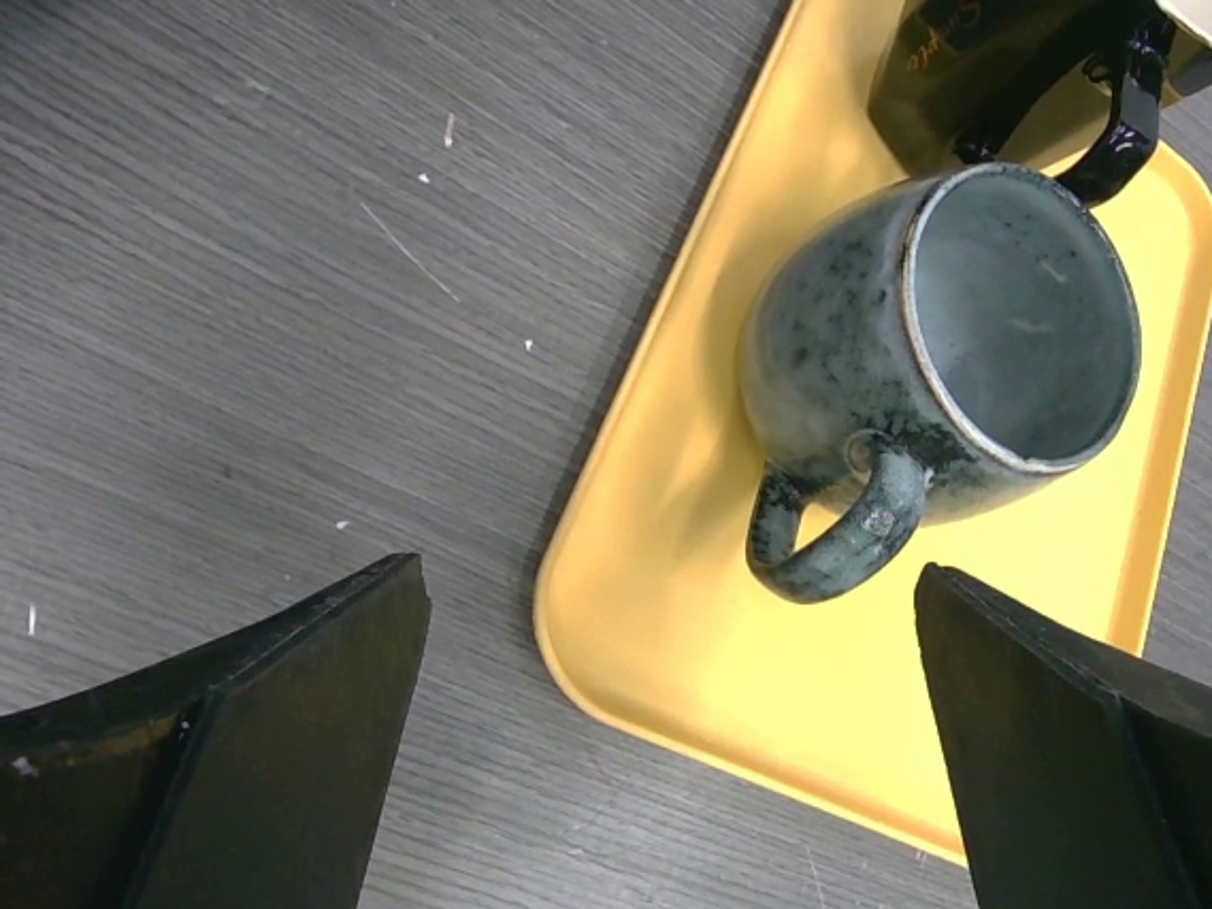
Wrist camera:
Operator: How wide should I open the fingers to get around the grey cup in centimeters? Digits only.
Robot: 10.6
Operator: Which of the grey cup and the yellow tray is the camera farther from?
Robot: yellow tray
